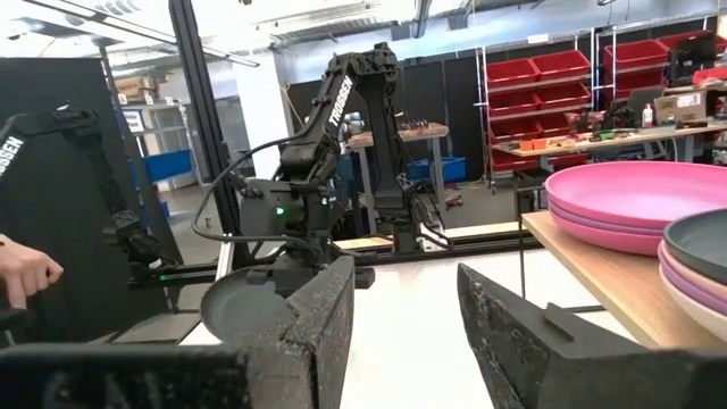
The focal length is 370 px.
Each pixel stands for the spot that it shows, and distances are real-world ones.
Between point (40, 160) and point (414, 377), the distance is two hundred forty-eight centimetres.
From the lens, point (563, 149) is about two hundred seventy-two centimetres away.
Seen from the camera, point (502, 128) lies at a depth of three hundred ninety-one centimetres.
